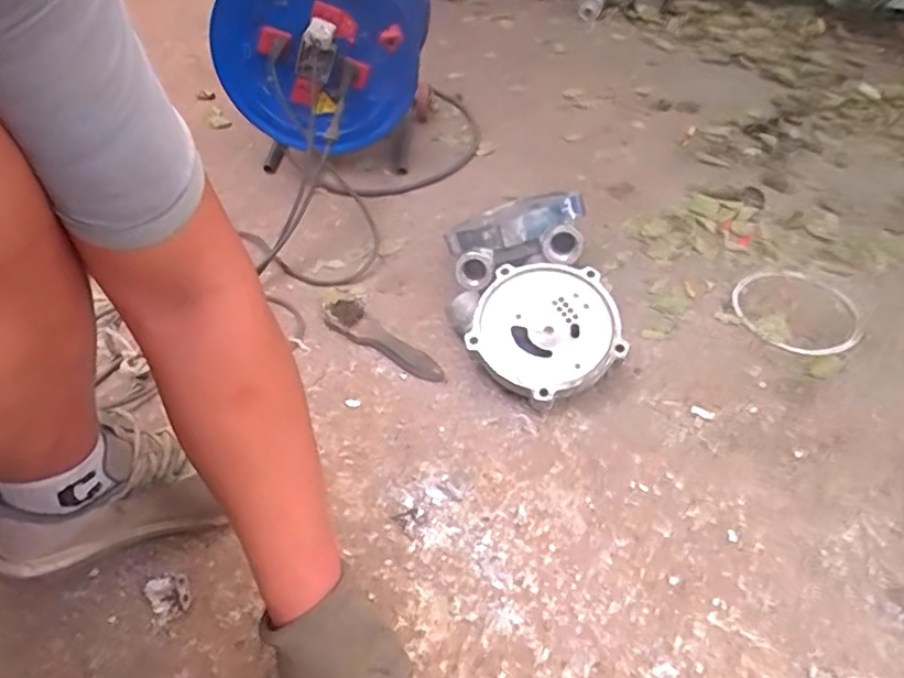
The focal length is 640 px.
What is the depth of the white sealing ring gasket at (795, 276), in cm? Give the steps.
Edges: (734, 285), (861, 340)
Real size ≈ 17.6 cm
Size in pixels = sqrt((861 - 734)^2 + (340 - 285)^2) = 138 px
Depth = focal length * real size / size in pixels = 640 * 17.6 / 138 = 81.6 cm
